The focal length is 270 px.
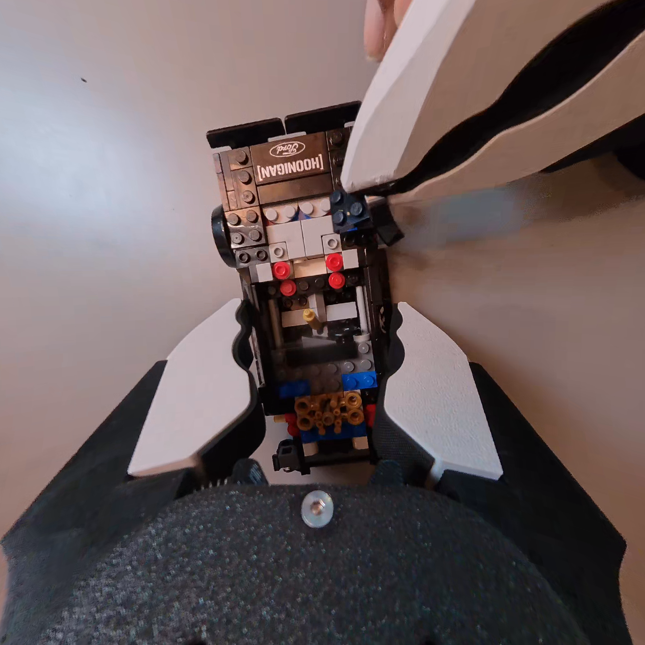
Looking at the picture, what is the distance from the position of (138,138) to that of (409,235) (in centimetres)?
15.1

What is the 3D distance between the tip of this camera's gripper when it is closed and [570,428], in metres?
0.15

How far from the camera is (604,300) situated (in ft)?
0.45

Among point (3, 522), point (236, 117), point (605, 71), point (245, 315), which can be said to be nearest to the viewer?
point (605, 71)

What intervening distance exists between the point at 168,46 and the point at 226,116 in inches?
1.68

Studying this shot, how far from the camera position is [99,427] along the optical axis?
66 mm

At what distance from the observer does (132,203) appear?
146 mm

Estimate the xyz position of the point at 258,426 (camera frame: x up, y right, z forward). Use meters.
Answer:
(-0.029, -0.018, 0.075)

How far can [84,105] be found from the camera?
0.14 m

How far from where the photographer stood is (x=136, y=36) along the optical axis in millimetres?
135

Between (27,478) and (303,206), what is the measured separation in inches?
9.50

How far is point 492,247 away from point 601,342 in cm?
7.7

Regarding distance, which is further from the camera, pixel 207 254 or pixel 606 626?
pixel 207 254

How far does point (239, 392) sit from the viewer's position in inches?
3.01

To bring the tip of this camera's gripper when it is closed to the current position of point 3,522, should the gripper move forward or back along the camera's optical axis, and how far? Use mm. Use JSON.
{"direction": "forward", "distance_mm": 35}

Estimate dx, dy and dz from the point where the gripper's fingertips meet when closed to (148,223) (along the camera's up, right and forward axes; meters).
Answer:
(0.044, -0.093, 0.004)

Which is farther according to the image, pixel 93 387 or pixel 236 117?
pixel 93 387

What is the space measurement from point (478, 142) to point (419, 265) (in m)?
0.07

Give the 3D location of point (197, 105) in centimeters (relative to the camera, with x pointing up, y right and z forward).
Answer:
(11.0, -6.4, 13.8)

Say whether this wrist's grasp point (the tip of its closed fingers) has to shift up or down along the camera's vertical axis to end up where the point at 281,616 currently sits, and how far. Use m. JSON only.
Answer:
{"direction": "down", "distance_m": 0.051}

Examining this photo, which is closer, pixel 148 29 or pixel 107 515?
pixel 107 515

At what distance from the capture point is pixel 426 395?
0.08 m

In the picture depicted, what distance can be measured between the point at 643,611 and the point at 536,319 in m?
0.19

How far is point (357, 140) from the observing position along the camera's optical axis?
7.7 centimetres

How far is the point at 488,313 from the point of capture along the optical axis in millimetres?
143

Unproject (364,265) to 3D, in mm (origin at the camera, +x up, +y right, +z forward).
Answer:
(25, 18, 118)

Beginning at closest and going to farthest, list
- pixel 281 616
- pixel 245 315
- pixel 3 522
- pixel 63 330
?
pixel 281 616, pixel 245 315, pixel 63 330, pixel 3 522
